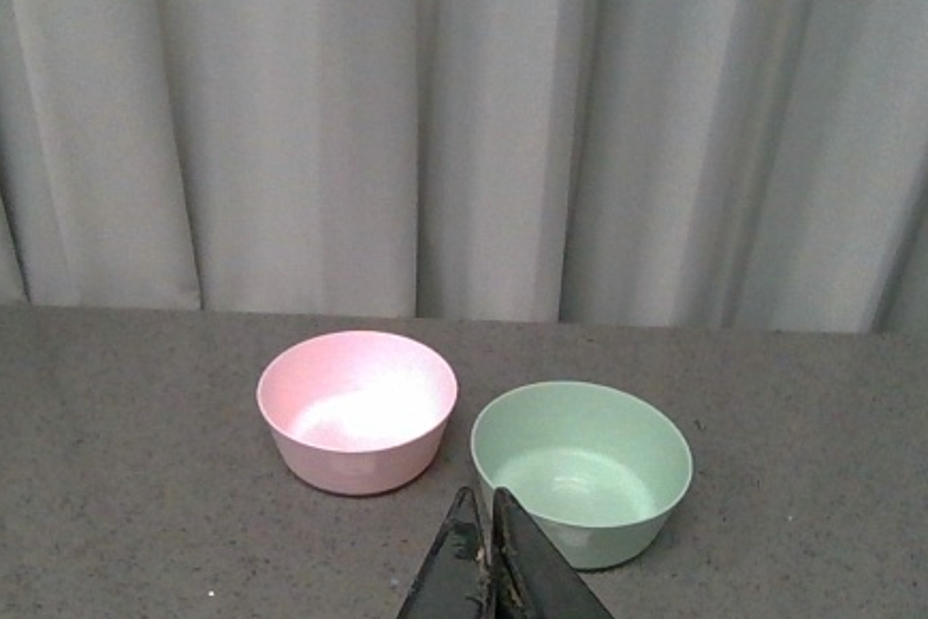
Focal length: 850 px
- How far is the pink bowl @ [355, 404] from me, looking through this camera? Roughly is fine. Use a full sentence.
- The camera sees the pink bowl @ [355, 404] at a depth of 22 in.
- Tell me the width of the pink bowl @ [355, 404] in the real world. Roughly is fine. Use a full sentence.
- Measured across, the pink bowl @ [355, 404] comes to 4 in.
